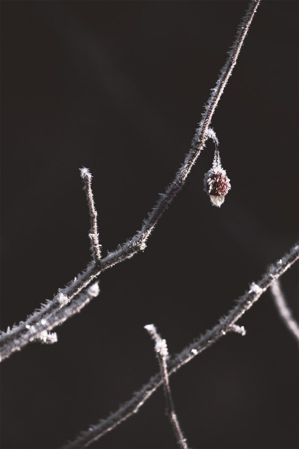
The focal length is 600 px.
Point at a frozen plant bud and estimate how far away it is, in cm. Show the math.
Position in the image: (216, 182)
Edge pixels: (216, 149), (217, 207)
Size in pixels = √((217 − 216)² + (207 − 149)²) = 58 px
True size ≈ 2.1 cm
Depth = focal length × true size / size in pixels = 600 × 2.1 / 58 = 21.7 cm
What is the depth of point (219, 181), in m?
0.218
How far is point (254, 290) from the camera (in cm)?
21.6
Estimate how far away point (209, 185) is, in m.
0.219
